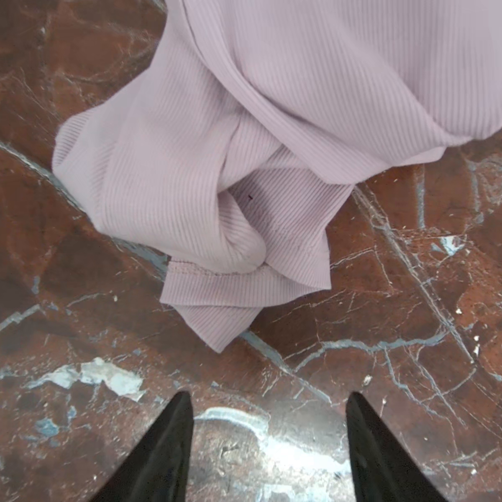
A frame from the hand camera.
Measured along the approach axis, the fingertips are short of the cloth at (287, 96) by 4.8 centimeters.
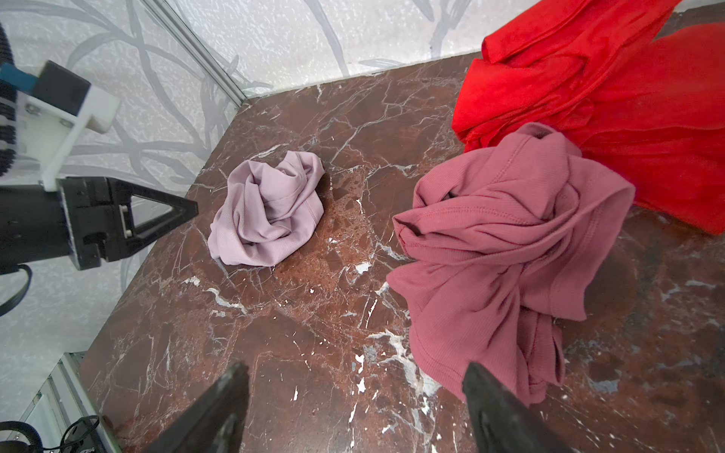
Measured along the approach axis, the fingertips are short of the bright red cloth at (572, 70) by 19.5 centimeters.
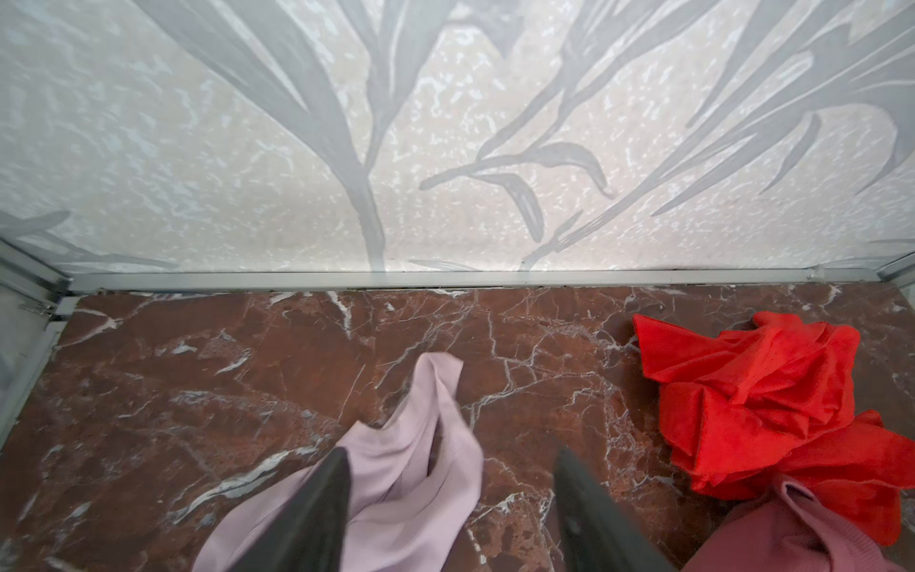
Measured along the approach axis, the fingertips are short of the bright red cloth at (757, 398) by 15.7 centimeters.
